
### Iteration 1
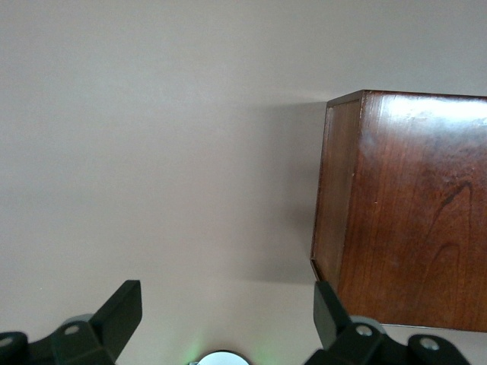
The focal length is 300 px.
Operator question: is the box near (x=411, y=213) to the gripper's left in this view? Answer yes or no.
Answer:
No.
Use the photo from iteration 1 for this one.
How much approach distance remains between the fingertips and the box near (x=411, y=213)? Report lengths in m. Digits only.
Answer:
0.252

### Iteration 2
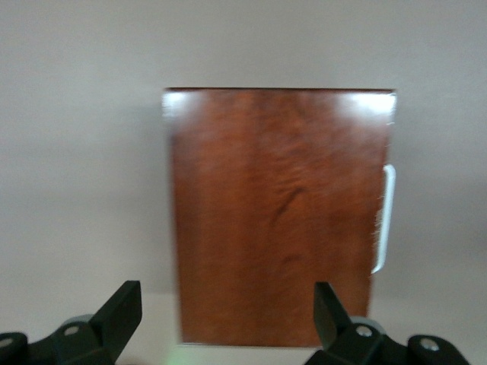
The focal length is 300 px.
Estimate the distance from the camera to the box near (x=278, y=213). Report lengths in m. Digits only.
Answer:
0.361

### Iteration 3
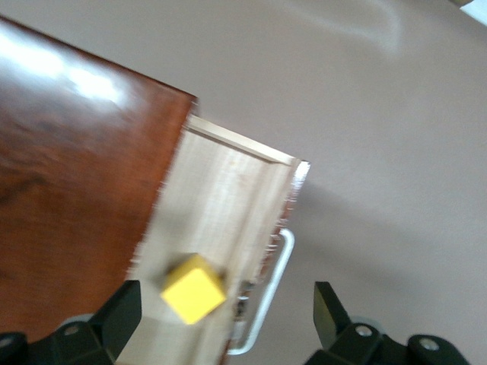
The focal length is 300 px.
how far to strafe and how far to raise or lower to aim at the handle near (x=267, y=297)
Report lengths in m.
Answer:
0.036 right, 0.091 down
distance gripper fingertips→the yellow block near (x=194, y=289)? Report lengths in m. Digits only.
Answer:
0.178

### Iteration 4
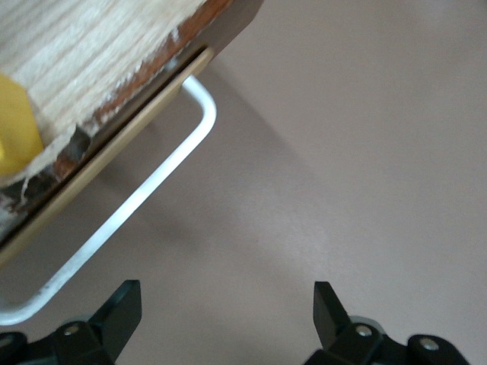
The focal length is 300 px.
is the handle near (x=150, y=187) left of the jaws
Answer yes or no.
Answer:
Yes.
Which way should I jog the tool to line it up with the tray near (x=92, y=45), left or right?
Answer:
left
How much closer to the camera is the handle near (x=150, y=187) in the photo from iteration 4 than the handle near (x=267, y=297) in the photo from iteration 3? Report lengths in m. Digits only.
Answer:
0.196
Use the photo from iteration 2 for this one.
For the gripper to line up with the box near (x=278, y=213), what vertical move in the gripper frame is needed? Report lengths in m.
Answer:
0.010 up
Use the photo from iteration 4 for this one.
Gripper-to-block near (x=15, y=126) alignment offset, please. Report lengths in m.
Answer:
0.108 left, 0.094 up
